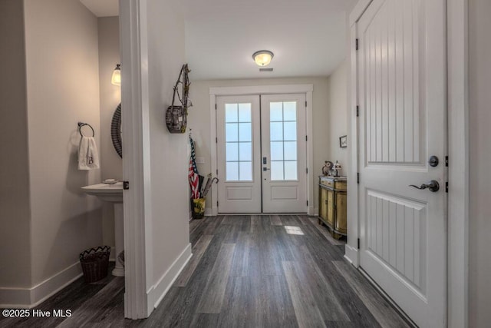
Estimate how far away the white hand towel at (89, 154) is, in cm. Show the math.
Opposite edges: (88, 136), (88, 170)
Physical size ≈ 30.9 cm
Apparent size = 170 - 136 = 34 px
Focal length ≈ 210 px
Distance = focal length * physical size / apparent size = 210 * 30.9 / 34 = 190.9 cm
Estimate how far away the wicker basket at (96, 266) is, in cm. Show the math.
Opposite edges: (94, 247), (94, 282)
Physical size ≈ 30.9 cm
Apparent size = 282 - 247 = 35 px
Distance = focal length * physical size / apparent size = 210 * 30.9 / 35 = 185.4 cm
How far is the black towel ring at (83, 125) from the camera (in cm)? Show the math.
Opposite edges: (77, 129), (94, 129)
Physical size ≈ 15.3 cm
Apparent size = 94 - 77 = 17 px
Distance = focal length * physical size / apparent size = 210 * 15.3 / 17 = 189.0 cm
